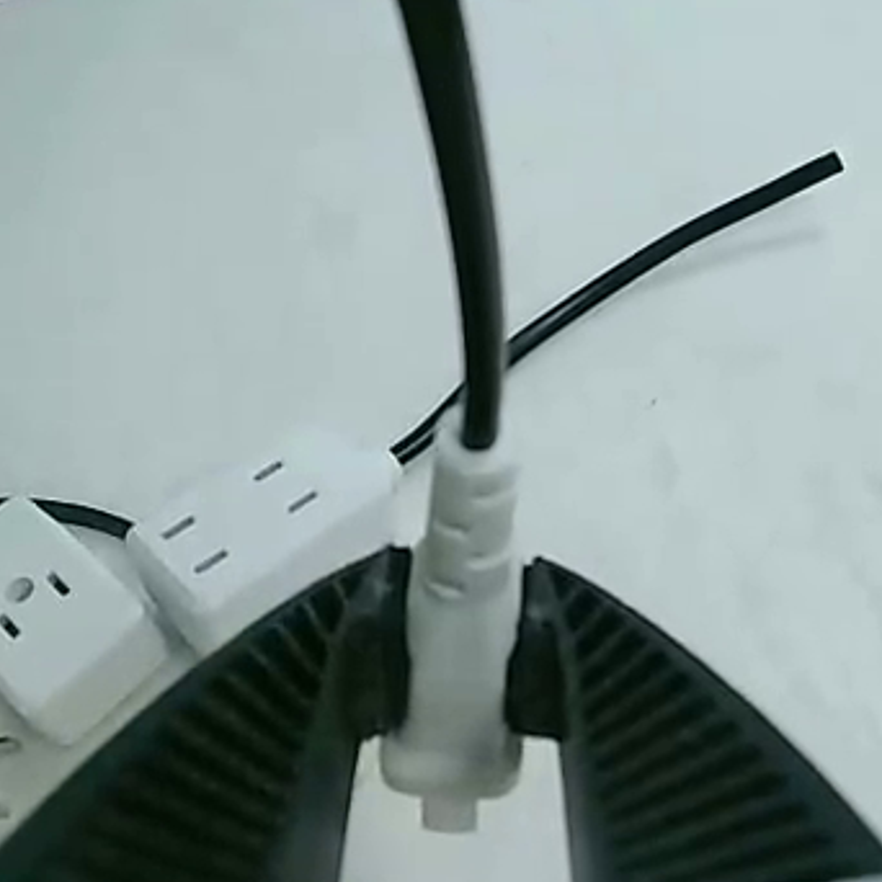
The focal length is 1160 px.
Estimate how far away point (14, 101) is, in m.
0.380
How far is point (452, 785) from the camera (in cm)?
13.7
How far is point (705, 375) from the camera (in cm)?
27.6
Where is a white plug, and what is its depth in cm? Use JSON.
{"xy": [447, 705], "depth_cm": 13.1}
